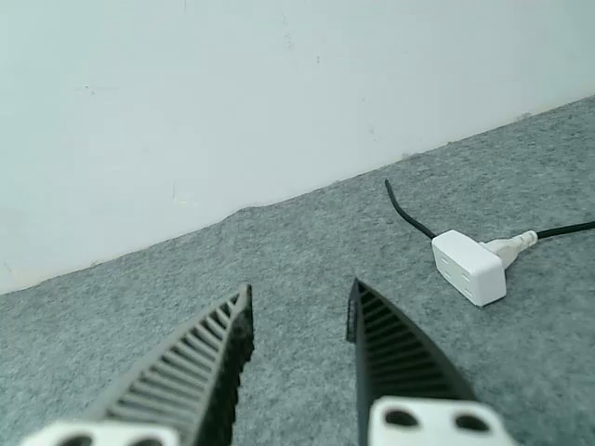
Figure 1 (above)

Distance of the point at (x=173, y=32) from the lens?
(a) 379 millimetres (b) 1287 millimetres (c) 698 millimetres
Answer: a
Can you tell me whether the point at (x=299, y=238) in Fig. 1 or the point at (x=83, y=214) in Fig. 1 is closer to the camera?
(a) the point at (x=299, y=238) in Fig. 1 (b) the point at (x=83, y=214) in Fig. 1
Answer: a
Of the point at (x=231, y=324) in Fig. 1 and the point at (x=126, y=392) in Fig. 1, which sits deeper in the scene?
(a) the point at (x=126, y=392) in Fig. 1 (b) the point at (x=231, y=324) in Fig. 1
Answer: b
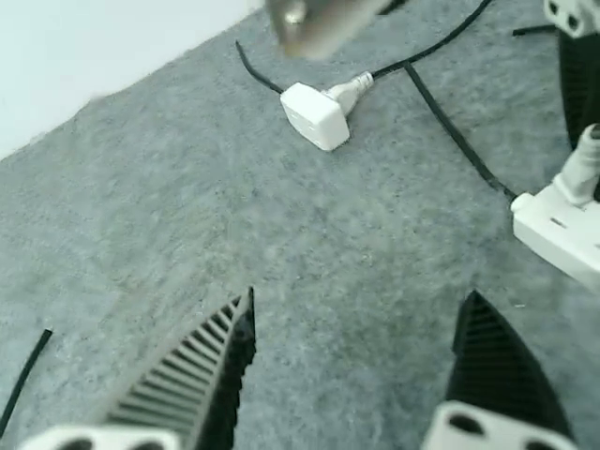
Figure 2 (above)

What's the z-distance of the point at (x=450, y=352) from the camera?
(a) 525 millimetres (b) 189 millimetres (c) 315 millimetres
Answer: b
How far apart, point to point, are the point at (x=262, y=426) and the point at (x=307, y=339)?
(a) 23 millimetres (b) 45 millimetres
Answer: b
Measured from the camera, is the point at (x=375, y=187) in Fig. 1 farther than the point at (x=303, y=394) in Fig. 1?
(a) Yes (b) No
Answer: a
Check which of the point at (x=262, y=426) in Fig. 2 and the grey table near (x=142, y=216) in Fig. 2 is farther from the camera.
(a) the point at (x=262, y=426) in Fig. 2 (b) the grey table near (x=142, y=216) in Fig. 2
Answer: b
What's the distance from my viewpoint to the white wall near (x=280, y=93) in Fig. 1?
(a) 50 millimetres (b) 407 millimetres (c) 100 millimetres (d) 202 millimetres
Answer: b
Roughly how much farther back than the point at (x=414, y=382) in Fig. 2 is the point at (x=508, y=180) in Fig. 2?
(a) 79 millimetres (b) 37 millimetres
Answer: b
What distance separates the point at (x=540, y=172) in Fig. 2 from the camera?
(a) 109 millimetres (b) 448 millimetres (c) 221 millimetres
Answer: c
